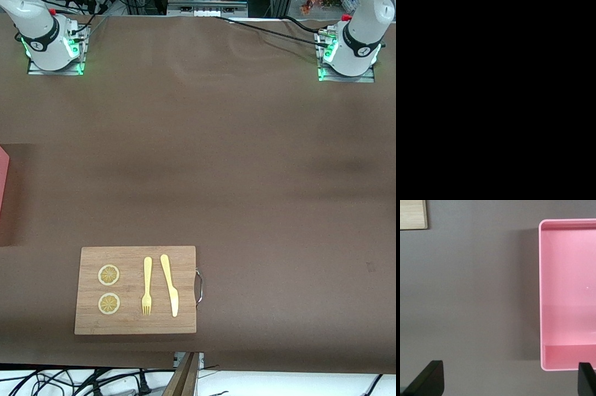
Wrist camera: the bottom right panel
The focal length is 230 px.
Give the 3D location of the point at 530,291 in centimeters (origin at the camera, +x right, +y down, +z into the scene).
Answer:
(8.2, -1.5, 56.7)

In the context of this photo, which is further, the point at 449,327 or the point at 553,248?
the point at 449,327

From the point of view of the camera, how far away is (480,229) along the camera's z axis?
0.54 meters

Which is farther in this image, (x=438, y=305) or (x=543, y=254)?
(x=438, y=305)

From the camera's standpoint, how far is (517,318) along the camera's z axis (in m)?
0.59

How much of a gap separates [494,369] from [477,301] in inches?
7.56

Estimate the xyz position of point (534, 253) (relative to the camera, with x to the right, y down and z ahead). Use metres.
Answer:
(0.087, -0.107, 0.541)

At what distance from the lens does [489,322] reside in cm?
60.1

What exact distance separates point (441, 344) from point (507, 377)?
0.20 meters

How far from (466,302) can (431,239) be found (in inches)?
6.83

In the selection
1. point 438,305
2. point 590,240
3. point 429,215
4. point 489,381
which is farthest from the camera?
point 489,381

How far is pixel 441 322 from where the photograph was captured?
0.62 meters

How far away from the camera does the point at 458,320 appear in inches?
24.00

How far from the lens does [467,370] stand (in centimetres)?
64.5

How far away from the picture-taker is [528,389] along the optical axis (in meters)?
0.64

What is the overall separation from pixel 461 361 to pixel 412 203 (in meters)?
0.41

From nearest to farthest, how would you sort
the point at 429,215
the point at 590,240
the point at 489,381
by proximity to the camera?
the point at 590,240
the point at 429,215
the point at 489,381

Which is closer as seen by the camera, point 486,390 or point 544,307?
point 544,307

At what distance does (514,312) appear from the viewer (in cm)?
58.6

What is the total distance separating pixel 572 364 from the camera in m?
0.51

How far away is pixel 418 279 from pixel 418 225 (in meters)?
0.13

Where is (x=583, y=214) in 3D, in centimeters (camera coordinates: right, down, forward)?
(20.0, -19.4, 50.3)

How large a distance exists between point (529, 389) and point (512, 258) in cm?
36.2
